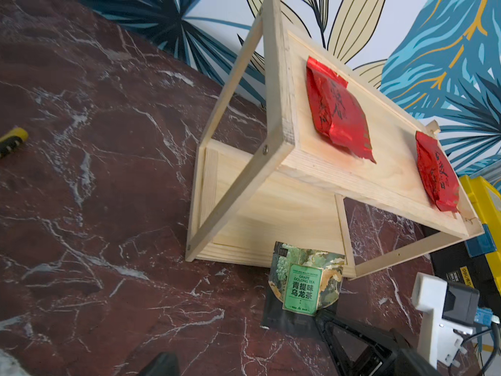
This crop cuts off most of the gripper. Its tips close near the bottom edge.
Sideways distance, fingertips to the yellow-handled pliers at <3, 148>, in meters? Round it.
left 0.28 m
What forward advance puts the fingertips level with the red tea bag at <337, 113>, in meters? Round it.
approx. 0.16 m
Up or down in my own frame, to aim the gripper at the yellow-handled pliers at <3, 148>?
up
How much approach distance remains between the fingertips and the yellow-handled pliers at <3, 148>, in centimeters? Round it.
approx. 19 cm
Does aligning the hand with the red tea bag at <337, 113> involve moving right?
yep
